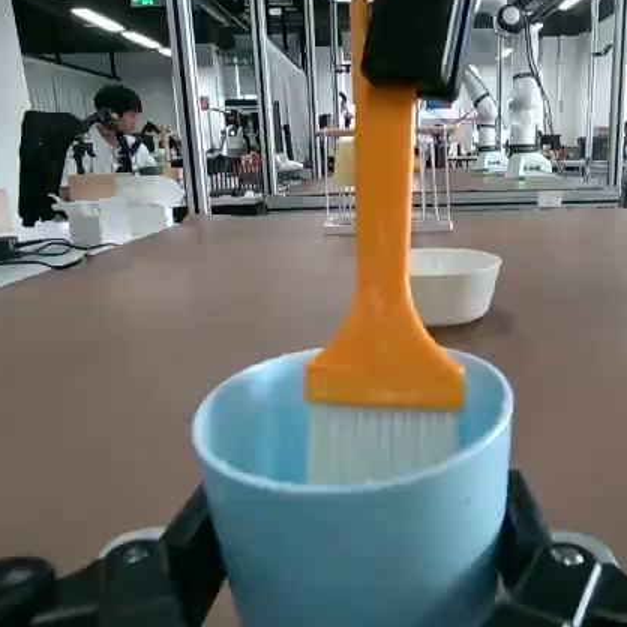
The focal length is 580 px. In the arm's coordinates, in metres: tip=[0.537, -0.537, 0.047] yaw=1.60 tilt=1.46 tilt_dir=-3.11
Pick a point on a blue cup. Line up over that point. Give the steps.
Blue cup: at (353, 527)
Spot straight below the gripper: (370, 489)
Error right in the image ≈ 0.003 m
Error up in the image ≈ -0.050 m
Image right, in the arm's axes = (cos(yaw), sin(yaw)) = (cos(1.60), sin(1.60)) = (-0.029, 1.000)
Image up, in the arm's axes = (-sin(yaw), cos(yaw)) = (-1.000, -0.029)
Move = error right × image right + error up × image up = 0.003 × (-0.029, 1.000) + (-0.050) × (-1.000, -0.029) = (0.050, 0.004) m
Target = tip + move = (0.537, -0.537) + (0.050, 0.004) = (0.587, -0.533) m
Length of the move = √(0.050² + 0.004²) = 0.050 m
Lined up before moving (within 0.02 m)? 0.050 ≥ 0.02, so no
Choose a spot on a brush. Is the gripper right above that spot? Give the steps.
Brush: at (380, 309)
Spot straight below the gripper: (370, 489)
Error right in the image ≈ 0.007 m
Error up in the image ≈ -0.014 m (measured in the arm's xy plane; from this camera angle, the point appears above the landing spot)
Image right, in the arm's axes = (cos(yaw), sin(yaw)) = (cos(1.60), sin(1.60)) = (-0.029, 1.000)
Image up, in the arm's axes = (-sin(yaw), cos(yaw)) = (-1.000, -0.029)
Move = error right × image right + error up × image up = 0.007 × (-0.029, 1.000) + (-0.014) × (-1.000, -0.029) = (0.014, 0.007) m
Target = tip + move = (0.537, -0.537) + (0.014, 0.007) = (0.551, -0.530) m
Length of the move = √(0.014² + 0.007²) = 0.016 m
Lined up (within 0.02 m)? 0.016 < 0.02, so yes
